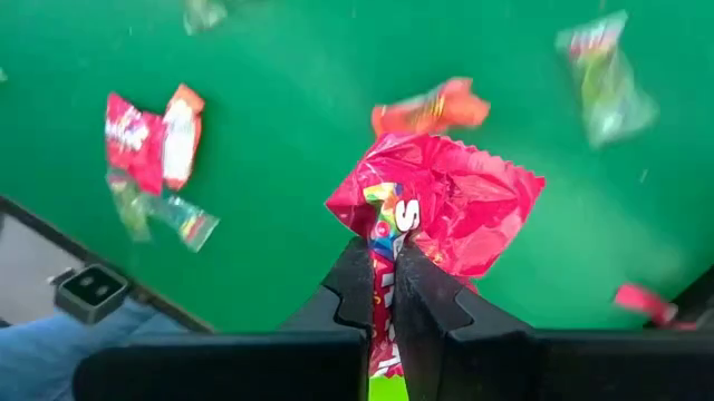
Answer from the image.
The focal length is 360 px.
depth from camera for the red candy packet @ (x=447, y=206)
[1] 0.048 metres
[2] 0.116 metres
[3] 0.031 metres
[4] 0.075 metres
2
So which is further, the spot at (x=345, y=114) or the spot at (x=25, y=225)?
[1] the spot at (x=25, y=225)
[2] the spot at (x=345, y=114)
1
How much distance separates the camera from the spot at (x=88, y=120)?
[1] 1.146 metres
[2] 0.618 metres
[3] 2.126 metres
[4] 0.333 metres
4
What's the depth to the spot at (x=308, y=292)?
[1] 0.516 metres
[2] 0.340 metres
[3] 0.784 metres
2
Please compare the spot at (x=424, y=101) and the spot at (x=259, y=135) and say which is nearer to the camera.
[1] the spot at (x=259, y=135)
[2] the spot at (x=424, y=101)
2
